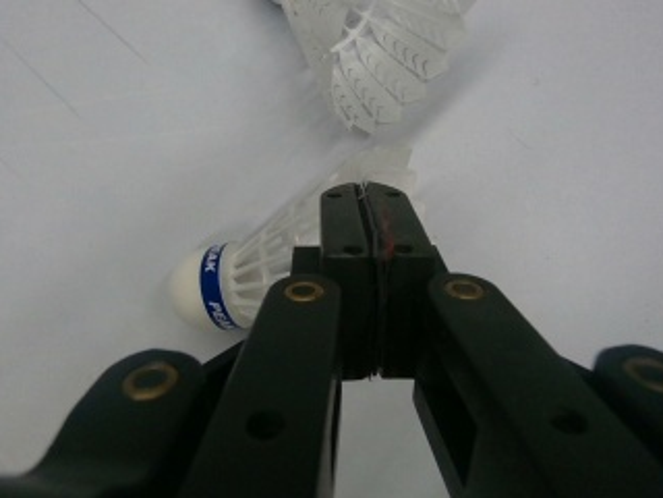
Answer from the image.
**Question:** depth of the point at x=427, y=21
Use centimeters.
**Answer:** Estimated at 15.2 cm.

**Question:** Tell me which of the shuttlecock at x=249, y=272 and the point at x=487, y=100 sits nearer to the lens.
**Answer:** That's the shuttlecock at x=249, y=272.

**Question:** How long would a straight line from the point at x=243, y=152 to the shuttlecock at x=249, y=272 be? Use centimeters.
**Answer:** Close to 5.8 cm.

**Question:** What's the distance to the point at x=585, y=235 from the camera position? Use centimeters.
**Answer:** Looks like 14.9 cm.

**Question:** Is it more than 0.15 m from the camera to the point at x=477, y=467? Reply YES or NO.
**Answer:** NO

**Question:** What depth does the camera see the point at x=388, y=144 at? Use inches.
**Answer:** The depth is 6.1 in.

